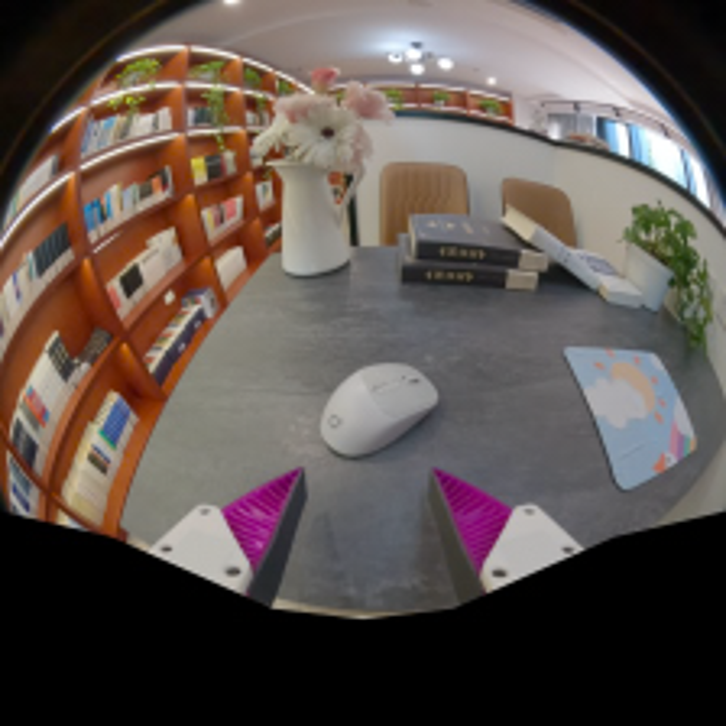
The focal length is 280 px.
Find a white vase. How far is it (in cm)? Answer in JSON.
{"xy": [312, 238], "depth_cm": 43.6}
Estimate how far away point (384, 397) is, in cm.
22.4
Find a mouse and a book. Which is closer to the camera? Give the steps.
Mouse: pixel (374, 406), depth ≈ 21.8 cm
Book: pixel (452, 238), depth ≈ 40.7 cm
Depths: 21.8 < 40.7
Closer to the camera: mouse
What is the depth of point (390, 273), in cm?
45.9
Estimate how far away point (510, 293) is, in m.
0.402
